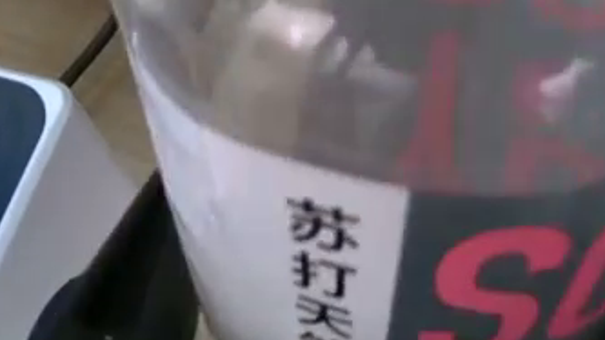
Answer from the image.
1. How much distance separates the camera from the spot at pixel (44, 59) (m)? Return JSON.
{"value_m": 0.223}
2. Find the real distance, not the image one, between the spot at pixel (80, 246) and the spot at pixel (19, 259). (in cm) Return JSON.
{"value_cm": 2.2}
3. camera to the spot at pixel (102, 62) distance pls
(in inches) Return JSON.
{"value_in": 8.7}
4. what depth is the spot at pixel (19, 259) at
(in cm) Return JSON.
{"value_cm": 12.1}
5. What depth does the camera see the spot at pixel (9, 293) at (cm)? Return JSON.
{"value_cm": 12.0}
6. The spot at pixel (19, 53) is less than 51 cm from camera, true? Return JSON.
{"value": true}
